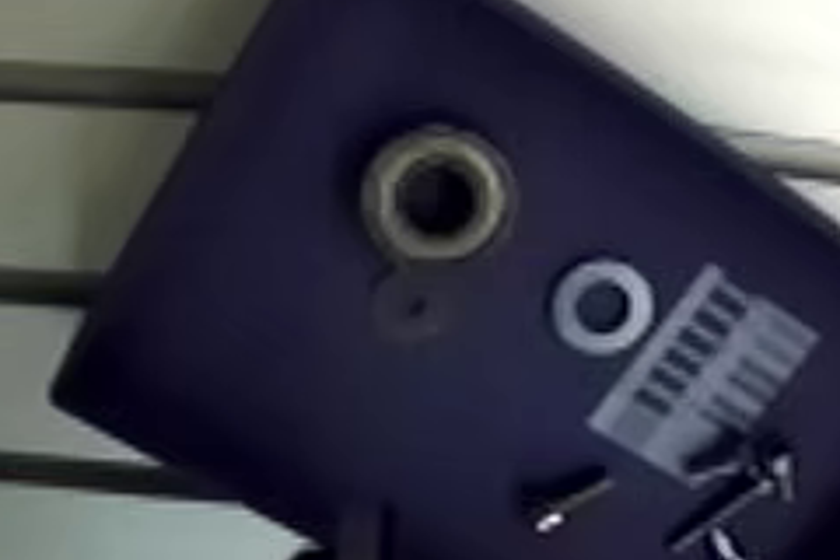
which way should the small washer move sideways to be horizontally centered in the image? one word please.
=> Left
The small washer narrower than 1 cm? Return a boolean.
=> False
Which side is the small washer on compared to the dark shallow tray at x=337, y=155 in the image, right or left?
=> Right
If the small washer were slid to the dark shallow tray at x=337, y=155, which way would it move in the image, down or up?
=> Up
